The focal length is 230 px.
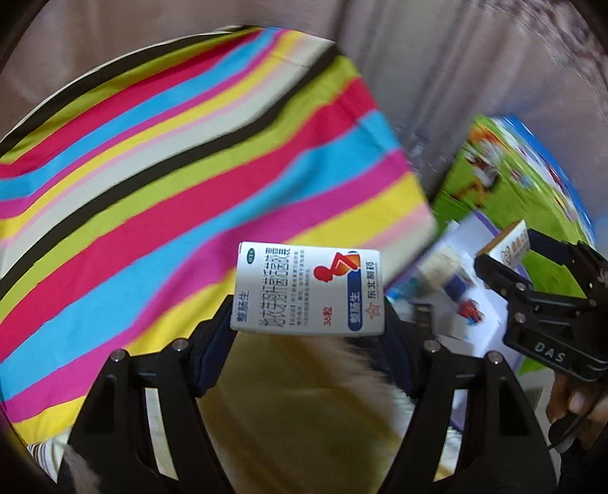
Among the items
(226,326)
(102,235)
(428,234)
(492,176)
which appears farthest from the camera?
(492,176)

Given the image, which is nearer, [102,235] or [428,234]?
[102,235]

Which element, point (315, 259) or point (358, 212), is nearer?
point (315, 259)

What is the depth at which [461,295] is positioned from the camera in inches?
12.87

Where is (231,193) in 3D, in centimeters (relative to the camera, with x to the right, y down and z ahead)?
(-9.0, -6.8, 28.0)

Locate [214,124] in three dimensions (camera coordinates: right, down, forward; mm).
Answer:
(-161, -222, 358)

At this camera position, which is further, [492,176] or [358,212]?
[492,176]

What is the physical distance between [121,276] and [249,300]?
0.204 metres

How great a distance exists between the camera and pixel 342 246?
0.262 meters

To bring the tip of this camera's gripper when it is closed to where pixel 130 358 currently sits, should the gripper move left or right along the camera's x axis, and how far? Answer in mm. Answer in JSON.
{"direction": "left", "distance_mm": 68}

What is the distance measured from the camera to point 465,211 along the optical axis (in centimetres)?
51.6

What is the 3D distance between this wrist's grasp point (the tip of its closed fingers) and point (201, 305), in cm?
11.9

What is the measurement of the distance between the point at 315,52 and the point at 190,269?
404 millimetres

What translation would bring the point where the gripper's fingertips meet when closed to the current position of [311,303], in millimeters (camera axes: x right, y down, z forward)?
(4, -12, -37)

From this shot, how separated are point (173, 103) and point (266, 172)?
307 mm

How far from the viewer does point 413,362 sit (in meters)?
0.069

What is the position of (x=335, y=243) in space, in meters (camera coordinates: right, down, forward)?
(0.036, -0.004, 0.263)

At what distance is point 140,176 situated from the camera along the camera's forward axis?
271 millimetres

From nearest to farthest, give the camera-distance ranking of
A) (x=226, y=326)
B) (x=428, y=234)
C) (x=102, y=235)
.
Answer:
(x=226, y=326), (x=102, y=235), (x=428, y=234)

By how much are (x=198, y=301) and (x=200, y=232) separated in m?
0.081

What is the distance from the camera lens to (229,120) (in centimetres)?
36.3

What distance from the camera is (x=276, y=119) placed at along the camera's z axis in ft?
1.103

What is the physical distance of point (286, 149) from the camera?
323 millimetres

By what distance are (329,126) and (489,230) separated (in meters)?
0.337

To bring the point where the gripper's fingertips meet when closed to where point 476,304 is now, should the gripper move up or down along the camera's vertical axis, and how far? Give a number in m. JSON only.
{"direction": "down", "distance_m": 0.061}

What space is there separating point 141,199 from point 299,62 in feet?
1.142

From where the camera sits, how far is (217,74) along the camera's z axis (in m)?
0.384
